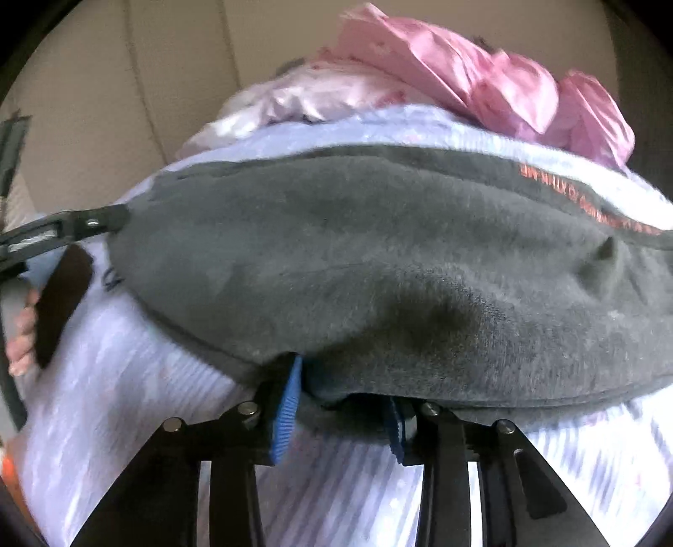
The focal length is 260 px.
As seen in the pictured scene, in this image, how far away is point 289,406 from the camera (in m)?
0.084

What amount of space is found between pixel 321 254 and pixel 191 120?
74.37 inches

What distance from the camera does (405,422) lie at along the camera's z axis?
2.82 inches

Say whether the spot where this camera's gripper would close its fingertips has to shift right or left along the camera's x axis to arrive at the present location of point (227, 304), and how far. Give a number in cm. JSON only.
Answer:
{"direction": "left", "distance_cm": 5.8}

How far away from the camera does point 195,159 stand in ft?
1.654

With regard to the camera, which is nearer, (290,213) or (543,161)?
(290,213)

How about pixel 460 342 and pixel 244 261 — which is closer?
pixel 460 342

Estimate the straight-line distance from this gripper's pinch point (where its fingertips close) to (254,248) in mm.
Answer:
76

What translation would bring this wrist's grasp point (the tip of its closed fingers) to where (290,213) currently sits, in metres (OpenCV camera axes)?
(-0.028, -0.079, 0.009)

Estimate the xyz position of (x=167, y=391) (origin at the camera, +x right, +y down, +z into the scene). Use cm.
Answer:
(-11.4, 6.8, 13.4)

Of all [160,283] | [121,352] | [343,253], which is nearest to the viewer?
[343,253]

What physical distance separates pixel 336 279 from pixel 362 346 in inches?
1.30

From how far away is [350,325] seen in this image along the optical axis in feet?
0.341

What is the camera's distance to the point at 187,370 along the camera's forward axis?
0.145m

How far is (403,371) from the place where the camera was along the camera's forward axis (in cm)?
8.7

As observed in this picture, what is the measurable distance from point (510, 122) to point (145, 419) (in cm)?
55.5

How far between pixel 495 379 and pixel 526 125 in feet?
1.412

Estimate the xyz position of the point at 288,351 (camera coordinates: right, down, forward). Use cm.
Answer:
(-2.3, 2.7, 11.1)

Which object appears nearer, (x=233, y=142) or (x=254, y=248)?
(x=254, y=248)

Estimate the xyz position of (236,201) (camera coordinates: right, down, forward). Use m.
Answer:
(-0.067, -0.057, 0.151)

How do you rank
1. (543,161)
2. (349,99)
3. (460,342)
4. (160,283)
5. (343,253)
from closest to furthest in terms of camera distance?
1. (460,342)
2. (343,253)
3. (160,283)
4. (543,161)
5. (349,99)

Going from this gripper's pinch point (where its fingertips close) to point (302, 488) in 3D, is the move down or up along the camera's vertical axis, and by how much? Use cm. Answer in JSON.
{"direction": "down", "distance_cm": 5.2}

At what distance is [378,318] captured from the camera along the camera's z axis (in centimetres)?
10.1

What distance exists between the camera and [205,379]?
139mm

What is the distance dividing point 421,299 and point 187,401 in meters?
0.144

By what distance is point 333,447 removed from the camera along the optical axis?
10.3 centimetres

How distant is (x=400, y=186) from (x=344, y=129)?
28.0 cm
